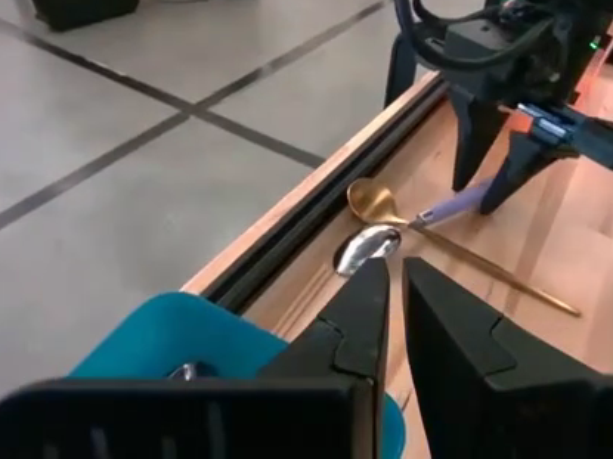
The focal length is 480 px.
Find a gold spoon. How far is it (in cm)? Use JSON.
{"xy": [371, 201], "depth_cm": 35.2}
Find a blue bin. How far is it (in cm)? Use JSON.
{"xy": [177, 331], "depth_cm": 22.4}
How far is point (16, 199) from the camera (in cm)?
160.9
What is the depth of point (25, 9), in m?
2.84
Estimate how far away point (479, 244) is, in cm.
34.3
